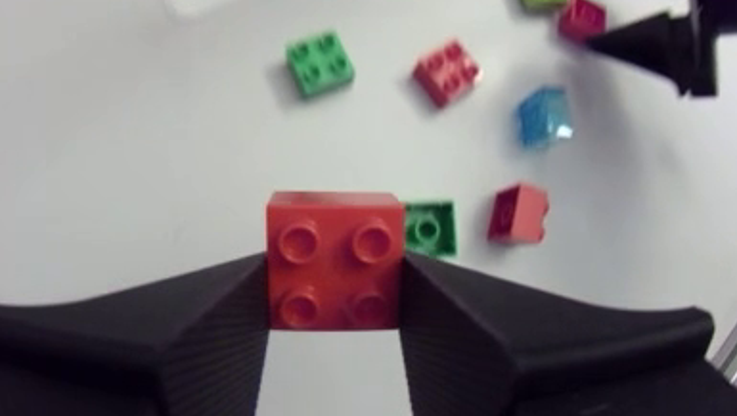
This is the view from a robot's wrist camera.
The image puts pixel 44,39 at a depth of 227 mm.
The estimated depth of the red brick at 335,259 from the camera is 100 mm.
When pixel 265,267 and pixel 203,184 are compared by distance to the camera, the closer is pixel 265,267.
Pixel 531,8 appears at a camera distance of 286 mm.
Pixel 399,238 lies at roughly 101 mm from the camera.
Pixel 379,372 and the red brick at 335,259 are 162 mm apart.
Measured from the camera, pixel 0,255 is 206 mm away.
